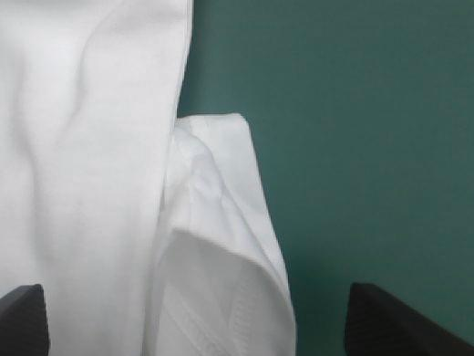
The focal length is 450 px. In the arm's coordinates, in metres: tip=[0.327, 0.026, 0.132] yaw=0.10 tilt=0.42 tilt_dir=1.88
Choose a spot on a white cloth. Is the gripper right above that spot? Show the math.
White cloth: pixel (48, 90)
Going straight down, the gripper lands at: (203, 287)
Gap right in the image ~ -0.062 m
Gap up in the image ~ 0.076 m
Image right, in the arm's axes = (cos(yaw), sin(yaw)) = (cos(0.10), sin(0.10)) = (0.995, 0.100)
Image up, in the arm's axes = (-sin(yaw), cos(yaw)) = (-0.100, 0.995)
Move = gap right * image right + gap up * image up = -0.062 * (0.995, 0.100) + 0.076 * (-0.100, 0.995) = (-0.069, 0.069) m
New position = tip + move = (0.327, 0.026) + (-0.069, 0.069) = (0.258, 0.095) m
Distance to move = sqrt((-0.069)**2 + 0.069**2) = 0.098 m
Lined up (within 0.02 m)? 0.098 >= 0.02, so no
